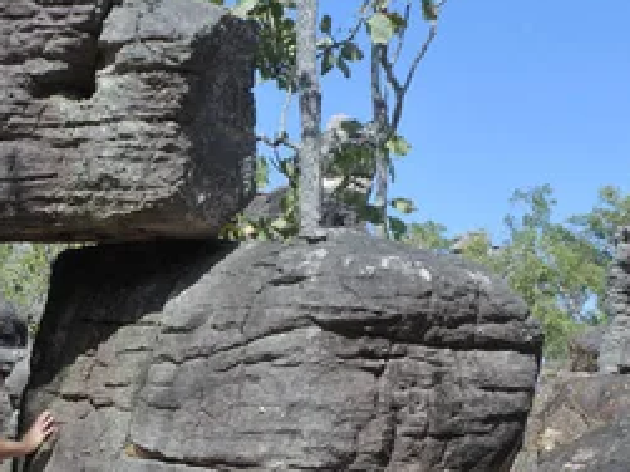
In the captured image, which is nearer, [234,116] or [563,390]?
[234,116]

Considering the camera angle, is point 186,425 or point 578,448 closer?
point 186,425

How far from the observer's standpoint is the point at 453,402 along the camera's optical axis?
17.3 ft

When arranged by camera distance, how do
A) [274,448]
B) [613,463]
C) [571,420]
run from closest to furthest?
[274,448] < [613,463] < [571,420]

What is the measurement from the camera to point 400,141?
34.4ft

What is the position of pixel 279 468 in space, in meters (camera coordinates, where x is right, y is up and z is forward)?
(-0.13, -0.89, 5.02)

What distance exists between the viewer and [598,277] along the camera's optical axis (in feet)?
129

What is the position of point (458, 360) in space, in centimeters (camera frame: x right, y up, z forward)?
(57, -50, 535)

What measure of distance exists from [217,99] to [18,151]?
2.84 feet

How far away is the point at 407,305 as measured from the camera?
5.23m

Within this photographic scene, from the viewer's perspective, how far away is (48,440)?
18.6ft

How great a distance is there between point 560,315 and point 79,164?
30449 millimetres

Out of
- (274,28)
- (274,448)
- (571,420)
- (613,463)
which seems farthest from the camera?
(571,420)

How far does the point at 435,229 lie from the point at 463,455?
95.0ft

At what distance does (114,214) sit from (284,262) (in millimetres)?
725

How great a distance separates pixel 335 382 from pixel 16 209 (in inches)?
59.1

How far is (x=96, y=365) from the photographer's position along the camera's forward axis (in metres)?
5.72

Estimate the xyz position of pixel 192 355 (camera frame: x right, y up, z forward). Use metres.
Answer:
(-0.50, -0.49, 5.38)

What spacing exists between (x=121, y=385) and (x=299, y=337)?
906 mm

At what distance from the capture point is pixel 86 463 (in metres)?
5.50

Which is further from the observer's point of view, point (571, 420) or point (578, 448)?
point (571, 420)

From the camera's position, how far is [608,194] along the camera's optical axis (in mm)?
42585

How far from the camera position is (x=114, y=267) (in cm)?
595
